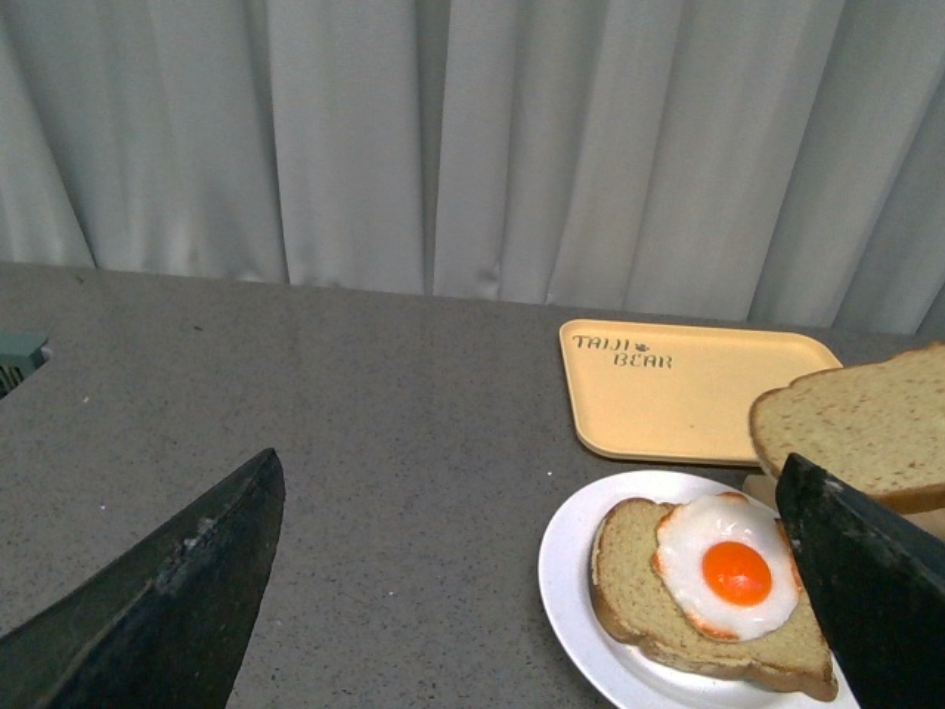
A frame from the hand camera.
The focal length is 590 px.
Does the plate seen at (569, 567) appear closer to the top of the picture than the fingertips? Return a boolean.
false
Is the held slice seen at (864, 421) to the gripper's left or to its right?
right
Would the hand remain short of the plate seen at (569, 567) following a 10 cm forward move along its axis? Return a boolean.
true
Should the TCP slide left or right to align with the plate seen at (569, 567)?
right
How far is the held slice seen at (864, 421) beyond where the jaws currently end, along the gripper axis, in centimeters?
19.8
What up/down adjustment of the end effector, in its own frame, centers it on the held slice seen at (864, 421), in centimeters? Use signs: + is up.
-13.2
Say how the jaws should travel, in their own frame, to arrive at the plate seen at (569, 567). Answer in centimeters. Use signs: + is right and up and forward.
5.5, -24.8, 19.3
